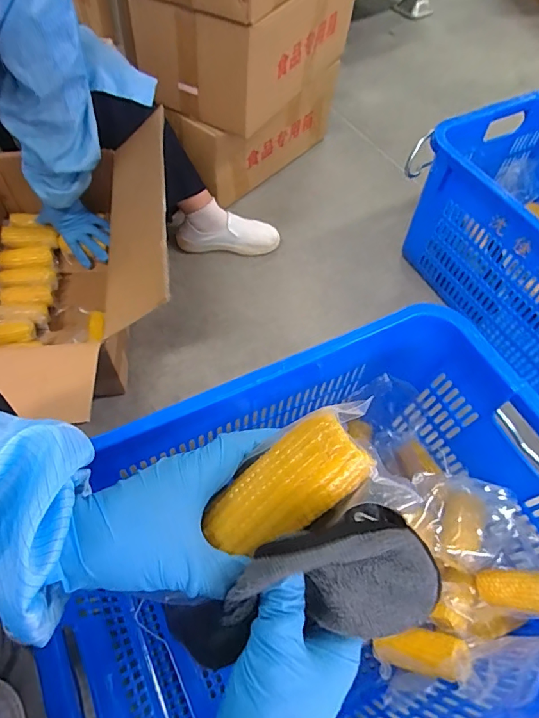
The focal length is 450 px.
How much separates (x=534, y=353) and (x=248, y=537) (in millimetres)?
804

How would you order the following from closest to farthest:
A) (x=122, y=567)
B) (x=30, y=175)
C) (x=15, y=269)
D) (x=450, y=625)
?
1. (x=122, y=567)
2. (x=450, y=625)
3. (x=30, y=175)
4. (x=15, y=269)

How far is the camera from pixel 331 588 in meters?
0.23

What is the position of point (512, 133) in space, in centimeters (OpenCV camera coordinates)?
(50.2, -47.5, 99.9)

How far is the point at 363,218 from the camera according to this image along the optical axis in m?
1.18

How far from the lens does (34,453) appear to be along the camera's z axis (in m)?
0.23

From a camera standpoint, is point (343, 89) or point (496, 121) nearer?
point (496, 121)

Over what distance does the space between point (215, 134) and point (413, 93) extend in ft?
2.83

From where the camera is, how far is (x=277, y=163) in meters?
1.22

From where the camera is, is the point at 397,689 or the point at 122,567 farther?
the point at 397,689

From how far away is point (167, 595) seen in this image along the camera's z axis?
27.4 cm

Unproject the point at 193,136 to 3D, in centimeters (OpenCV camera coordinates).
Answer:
(-18.2, -51.6, 101.7)

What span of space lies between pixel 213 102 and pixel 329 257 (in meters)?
0.43

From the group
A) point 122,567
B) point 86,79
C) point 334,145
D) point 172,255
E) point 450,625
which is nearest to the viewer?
point 122,567

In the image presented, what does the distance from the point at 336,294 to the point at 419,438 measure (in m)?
0.40

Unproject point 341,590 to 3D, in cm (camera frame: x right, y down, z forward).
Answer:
(3.5, 11.9, 23.5)

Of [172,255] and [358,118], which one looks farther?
[358,118]

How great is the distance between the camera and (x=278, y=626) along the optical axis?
225mm

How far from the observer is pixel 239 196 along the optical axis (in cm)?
114.9

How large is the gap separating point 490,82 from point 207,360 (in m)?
1.38

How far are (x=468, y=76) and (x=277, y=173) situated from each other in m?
0.81

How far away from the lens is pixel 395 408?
767mm

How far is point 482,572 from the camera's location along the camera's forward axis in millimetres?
614
